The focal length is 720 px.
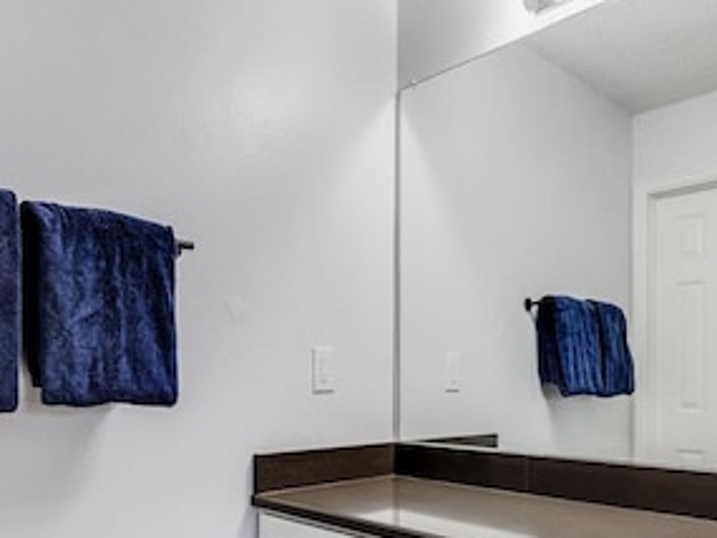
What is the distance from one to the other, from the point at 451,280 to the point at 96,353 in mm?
1022

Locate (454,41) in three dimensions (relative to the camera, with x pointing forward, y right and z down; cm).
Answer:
(213, 28, -62)

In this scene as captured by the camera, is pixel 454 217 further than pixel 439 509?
Yes

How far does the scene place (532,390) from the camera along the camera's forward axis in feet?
5.96

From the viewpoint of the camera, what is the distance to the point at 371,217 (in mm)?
2098

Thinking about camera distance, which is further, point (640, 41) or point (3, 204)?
point (640, 41)

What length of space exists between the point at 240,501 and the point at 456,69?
132cm

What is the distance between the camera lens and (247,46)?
6.21 ft

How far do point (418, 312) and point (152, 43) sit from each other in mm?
953

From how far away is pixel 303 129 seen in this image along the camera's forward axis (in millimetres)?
1979

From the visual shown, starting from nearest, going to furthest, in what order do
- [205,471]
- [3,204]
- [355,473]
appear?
1. [3,204]
2. [205,471]
3. [355,473]

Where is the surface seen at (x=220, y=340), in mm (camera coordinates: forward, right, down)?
(1711, -322, 178)

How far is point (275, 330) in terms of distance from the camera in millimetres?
1821

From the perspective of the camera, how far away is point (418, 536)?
1.27 metres

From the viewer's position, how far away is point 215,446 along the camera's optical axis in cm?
167

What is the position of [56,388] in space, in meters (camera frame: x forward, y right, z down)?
(1.34, -0.55, 0.23)

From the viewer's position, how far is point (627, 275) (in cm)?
167

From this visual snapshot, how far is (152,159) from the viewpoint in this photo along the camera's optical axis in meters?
1.67

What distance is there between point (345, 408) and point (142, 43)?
99 cm

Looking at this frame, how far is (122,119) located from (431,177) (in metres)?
0.88

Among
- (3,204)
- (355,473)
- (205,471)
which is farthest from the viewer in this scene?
(355,473)

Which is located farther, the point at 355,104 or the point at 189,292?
the point at 355,104

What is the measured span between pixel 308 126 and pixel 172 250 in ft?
1.95
